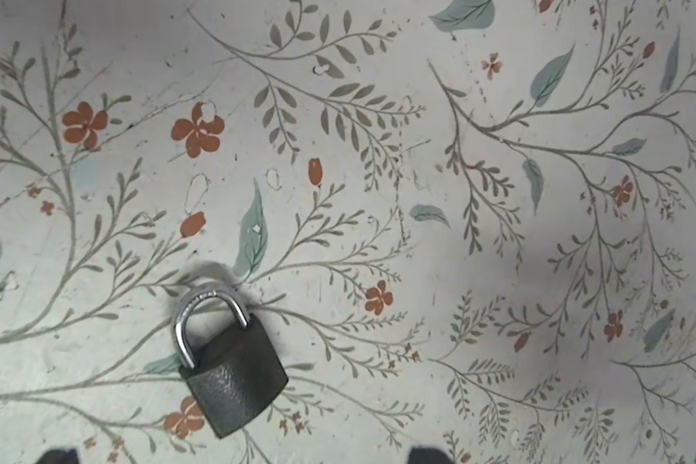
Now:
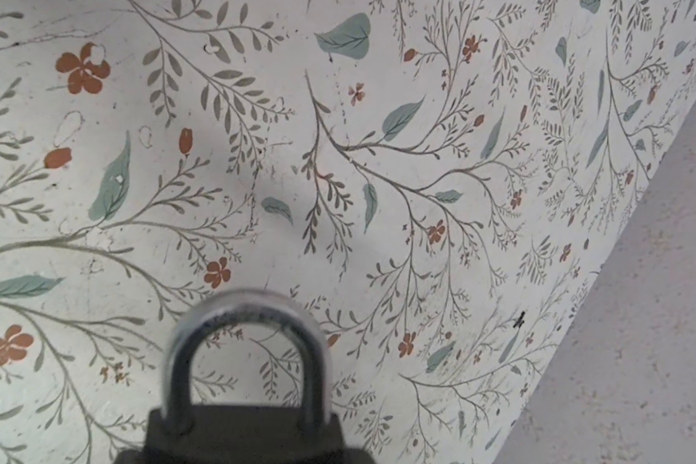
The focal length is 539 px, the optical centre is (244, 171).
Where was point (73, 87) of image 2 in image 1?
[192, 151]
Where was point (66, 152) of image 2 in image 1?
[199, 217]
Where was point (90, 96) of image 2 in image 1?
[211, 155]
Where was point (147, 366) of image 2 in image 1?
[325, 410]
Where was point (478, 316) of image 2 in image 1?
out of view
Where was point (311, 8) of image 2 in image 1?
out of view
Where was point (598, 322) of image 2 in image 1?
out of view
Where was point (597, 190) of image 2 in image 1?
out of view
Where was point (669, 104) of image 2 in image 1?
out of view
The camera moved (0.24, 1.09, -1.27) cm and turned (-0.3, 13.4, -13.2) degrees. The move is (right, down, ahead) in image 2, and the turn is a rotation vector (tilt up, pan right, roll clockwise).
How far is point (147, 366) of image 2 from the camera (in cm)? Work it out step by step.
Match in image 1: (325, 410)
Lens distortion: small, but non-square pixels can throw off triangulation
Estimated depth ≈ 23.4 cm
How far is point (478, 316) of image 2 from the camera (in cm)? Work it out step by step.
Match in image 1: out of view, so can't triangulate
Estimated depth ≈ 40.7 cm
